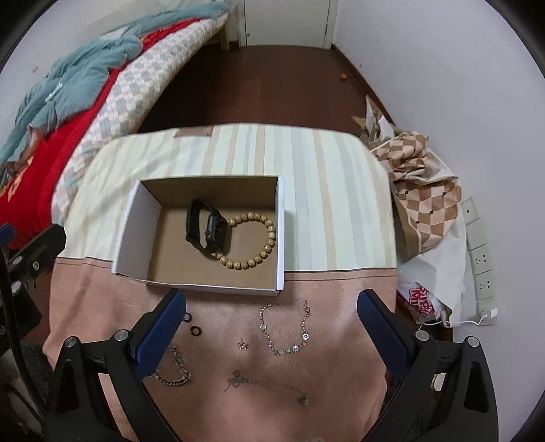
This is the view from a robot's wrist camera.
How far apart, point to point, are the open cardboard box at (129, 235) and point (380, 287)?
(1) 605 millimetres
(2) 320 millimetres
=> 2
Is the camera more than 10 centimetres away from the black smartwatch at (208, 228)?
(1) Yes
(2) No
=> 1
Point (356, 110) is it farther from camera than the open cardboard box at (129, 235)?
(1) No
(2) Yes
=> 2
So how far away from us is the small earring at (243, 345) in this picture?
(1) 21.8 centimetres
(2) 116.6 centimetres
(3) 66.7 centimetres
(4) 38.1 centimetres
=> 1
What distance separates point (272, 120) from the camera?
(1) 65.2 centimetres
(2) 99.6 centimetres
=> 2
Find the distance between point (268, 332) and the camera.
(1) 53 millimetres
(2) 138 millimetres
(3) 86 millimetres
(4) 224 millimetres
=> 4
